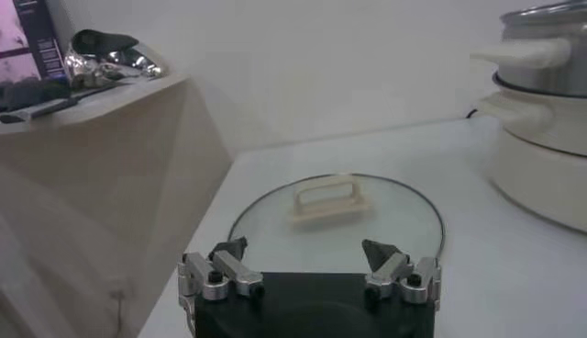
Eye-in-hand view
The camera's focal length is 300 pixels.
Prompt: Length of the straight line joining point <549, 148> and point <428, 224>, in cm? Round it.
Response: 15cm

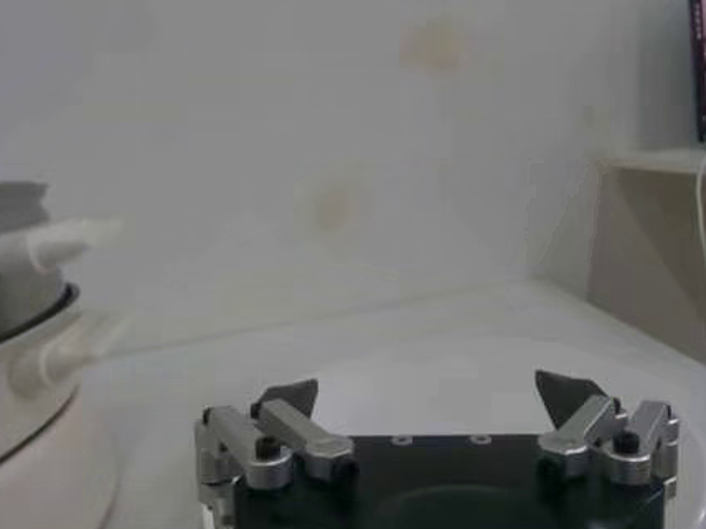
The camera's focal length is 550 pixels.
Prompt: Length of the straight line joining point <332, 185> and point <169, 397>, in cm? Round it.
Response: 31cm

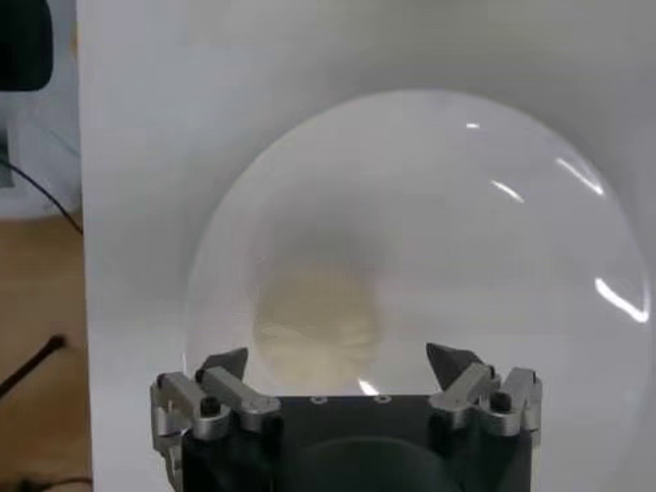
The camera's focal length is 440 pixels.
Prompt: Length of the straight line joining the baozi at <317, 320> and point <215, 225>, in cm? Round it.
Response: 9cm

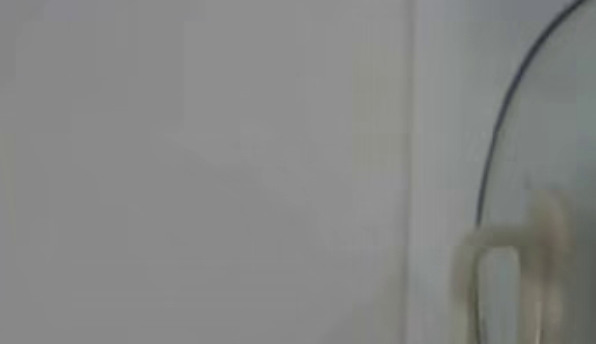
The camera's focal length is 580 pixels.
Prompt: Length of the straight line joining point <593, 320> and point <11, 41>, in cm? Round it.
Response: 50cm

